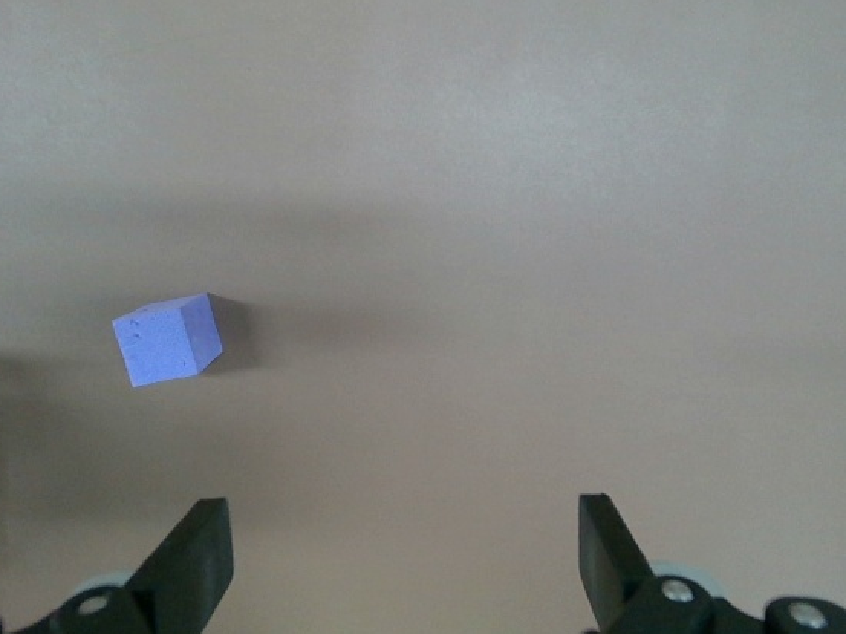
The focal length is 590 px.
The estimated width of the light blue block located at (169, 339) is 7.9 centimetres.
